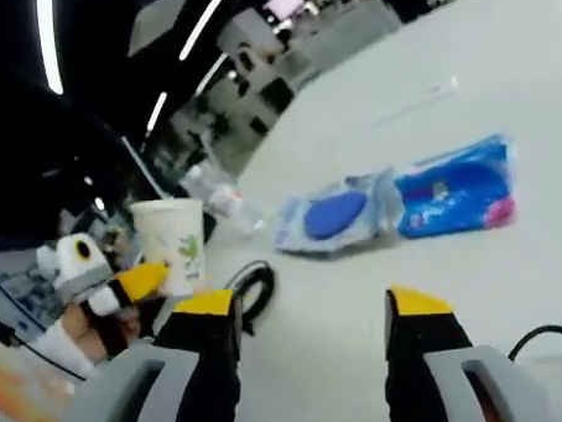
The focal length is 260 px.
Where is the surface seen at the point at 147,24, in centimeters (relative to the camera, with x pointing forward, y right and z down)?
(230.5, -173.1, -219.1)

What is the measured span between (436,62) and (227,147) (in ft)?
14.472

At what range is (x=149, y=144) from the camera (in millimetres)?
4632

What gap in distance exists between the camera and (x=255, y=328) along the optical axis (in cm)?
34.5

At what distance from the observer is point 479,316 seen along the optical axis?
0.147 m

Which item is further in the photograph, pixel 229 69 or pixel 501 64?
pixel 229 69

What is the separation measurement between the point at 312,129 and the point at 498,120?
1.646ft

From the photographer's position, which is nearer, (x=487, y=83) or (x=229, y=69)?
(x=487, y=83)

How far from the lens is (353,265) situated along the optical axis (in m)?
0.289

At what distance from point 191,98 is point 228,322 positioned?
4962mm

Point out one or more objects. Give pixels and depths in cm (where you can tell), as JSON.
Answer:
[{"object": "bottle", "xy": [213, 196], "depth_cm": 48.9}, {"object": "clear packet", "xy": [332, 218]}, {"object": "cup", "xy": [172, 244], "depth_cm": 20.3}, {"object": "cable", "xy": [254, 290]}]

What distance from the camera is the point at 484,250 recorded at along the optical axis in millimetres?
173

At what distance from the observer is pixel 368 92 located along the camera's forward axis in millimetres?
555

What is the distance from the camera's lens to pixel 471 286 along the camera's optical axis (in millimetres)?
167

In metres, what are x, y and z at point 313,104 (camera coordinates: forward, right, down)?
(0.823, 0.107, -0.356)

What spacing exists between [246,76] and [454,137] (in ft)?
11.707

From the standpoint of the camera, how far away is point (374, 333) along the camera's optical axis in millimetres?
214

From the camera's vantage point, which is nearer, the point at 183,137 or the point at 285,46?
the point at 285,46
